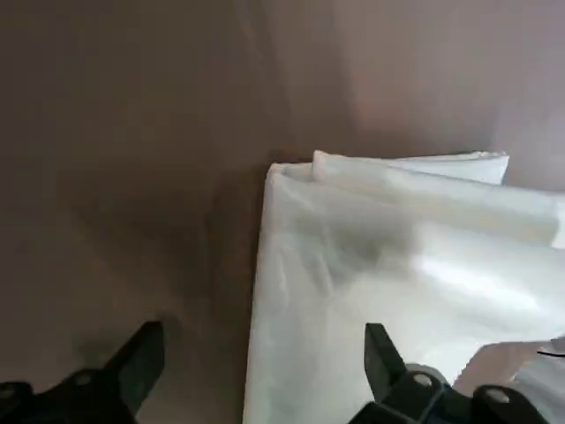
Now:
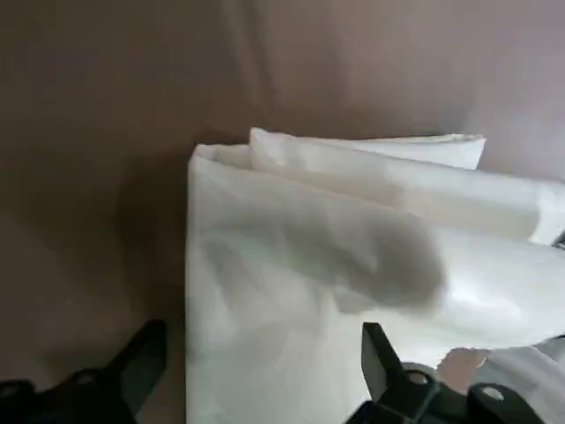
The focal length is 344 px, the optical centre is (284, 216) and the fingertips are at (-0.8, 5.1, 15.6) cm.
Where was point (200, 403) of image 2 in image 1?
[259, 376]
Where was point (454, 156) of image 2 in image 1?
[480, 172]
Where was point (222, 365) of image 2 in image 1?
[280, 343]
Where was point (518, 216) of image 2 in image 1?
[536, 224]
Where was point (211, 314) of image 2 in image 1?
[275, 301]
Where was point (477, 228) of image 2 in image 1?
[499, 232]
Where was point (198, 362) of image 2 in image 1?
[260, 341]
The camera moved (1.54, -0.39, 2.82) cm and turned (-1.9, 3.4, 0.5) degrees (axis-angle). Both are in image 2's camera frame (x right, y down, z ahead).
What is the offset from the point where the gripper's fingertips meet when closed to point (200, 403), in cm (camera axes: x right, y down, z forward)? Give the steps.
In image 1: (259, 376)
Lens distortion: small
Corrected for the turn = (259, 376) rotated by (1.9, -3.4, -0.5) degrees = (240, 364)
Shift in x = 240 − 200 = 40 px
Pixels from centre = 240 − 284 = -44 px
Depth = (focal length × move right − pixels from centre × move ahead) ÷ shift = (344 × 1.54 − (-44) × 2.82) ÷ 40 = (529.76 − (-124.08)) ÷ 40 = 653.84 ÷ 40 = 16.3 cm
Right of the camera = (x − centre x) × depth ÷ focal length = (200 − 284) × 16.3 ÷ 344 = -4.0 cm
Down from the camera = (y − centre y) × depth ÷ focal length = (403 − 216) × 16.3 ÷ 344 = 8.9 cm
Offset = (right, down, depth) − fingertips = (-4.0, 8.9, 16.3) − (-0.8, 5.1, 15.6) = (-3.2, 3.8, 0.7) cm
Would the fingertips close on that exact spot? no
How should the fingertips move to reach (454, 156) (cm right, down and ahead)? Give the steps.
In image 1: (480, 172)
Lens distortion: small
Corrected for the turn = (480, 172) rotated by (1.9, -3.4, -0.5) degrees = (454, 160)
Shift in y = 160 − 156 = 4 px, too small to triangulate
Estimated depth ≈ 19.9 cm
Right of the camera = (x − centre x) × depth ÷ focal length = (454 − 284) × 19.9 ÷ 344 = 9.8 cm
Down from the camera = (y − centre y) × depth ÷ focal length = (156 − 216) × 19.9 ÷ 344 = -3.5 cm
Offset = (right, down, depth) − fingertips = (9.8, -3.5, 19.9) − (-0.8, 5.1, 15.6) = (10.6, -8.6, 4.3) cm
Would the fingertips close on that exact spot? no
